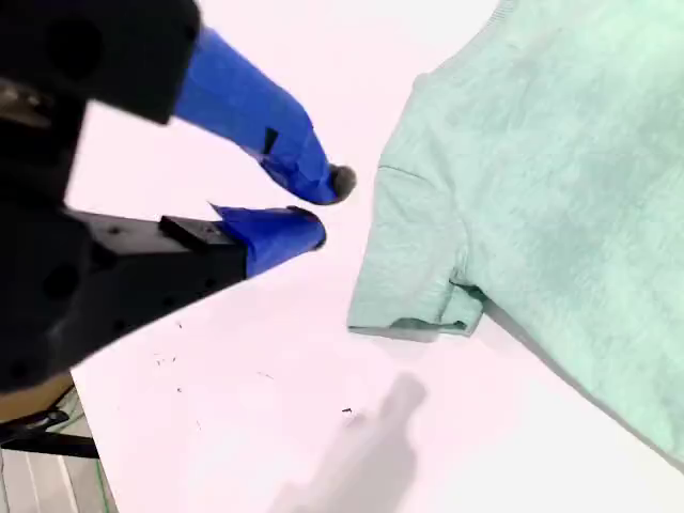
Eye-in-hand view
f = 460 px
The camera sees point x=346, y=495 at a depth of 7.7 in.
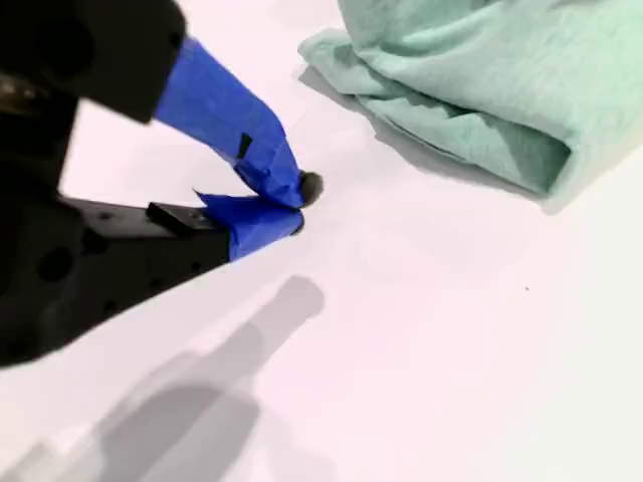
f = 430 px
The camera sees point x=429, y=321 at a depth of 5.3 in.
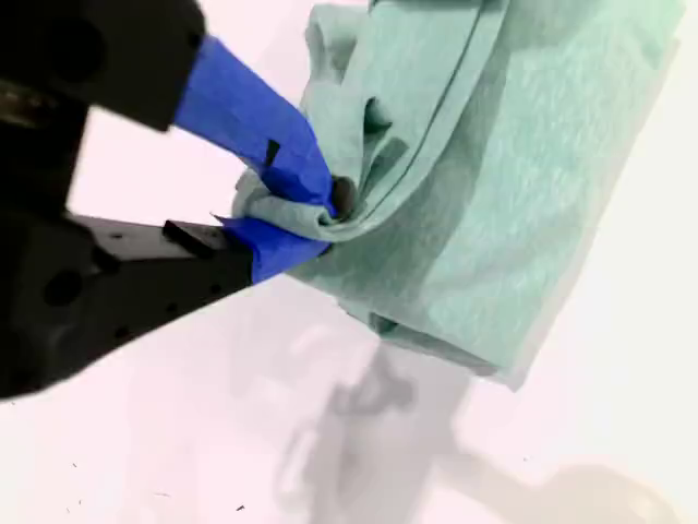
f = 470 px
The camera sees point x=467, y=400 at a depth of 6.8 in.
